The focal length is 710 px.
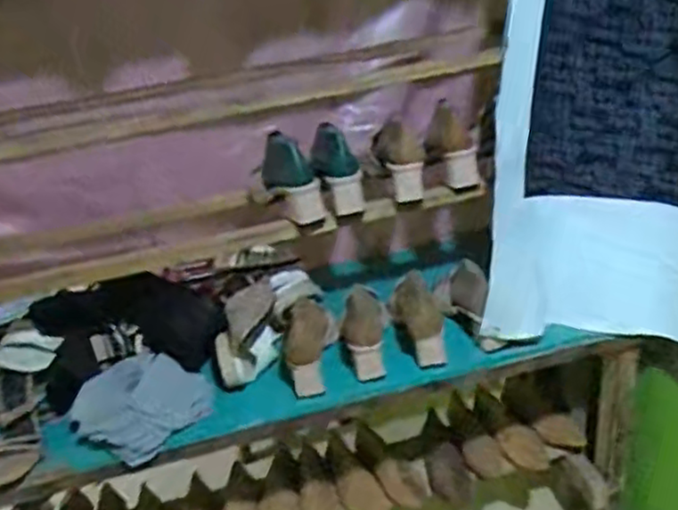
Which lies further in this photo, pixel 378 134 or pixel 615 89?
pixel 378 134

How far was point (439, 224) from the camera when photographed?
1.554 metres

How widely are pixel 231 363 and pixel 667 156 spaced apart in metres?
0.760

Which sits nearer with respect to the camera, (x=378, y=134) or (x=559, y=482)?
(x=378, y=134)

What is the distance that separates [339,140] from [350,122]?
429mm

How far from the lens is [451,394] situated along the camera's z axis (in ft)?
5.329

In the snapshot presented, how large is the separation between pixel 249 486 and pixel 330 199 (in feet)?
2.485

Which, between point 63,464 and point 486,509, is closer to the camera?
point 63,464

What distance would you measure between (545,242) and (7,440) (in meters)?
0.924

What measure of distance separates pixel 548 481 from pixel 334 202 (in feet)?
3.228

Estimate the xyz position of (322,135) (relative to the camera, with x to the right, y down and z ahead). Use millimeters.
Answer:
(-26, -193, 1145)

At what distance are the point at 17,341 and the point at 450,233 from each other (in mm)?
886

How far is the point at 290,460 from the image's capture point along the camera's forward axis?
1558 millimetres

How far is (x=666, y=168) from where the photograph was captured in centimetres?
110.3

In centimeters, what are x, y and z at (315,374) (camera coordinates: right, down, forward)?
(-3.6, 18.7, 111.3)

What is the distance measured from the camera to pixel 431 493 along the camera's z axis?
1.558m

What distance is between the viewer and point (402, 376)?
3.809 ft

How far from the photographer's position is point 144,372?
3.685ft

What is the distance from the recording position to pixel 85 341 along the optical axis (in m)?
1.199

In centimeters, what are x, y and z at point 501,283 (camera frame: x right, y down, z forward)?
(27.5, 4.9, 120.4)

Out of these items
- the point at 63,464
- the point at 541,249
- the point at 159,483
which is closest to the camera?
the point at 63,464

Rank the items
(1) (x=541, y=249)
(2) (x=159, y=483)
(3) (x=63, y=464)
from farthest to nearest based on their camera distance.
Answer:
(2) (x=159, y=483) → (1) (x=541, y=249) → (3) (x=63, y=464)

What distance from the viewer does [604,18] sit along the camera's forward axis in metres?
1.058
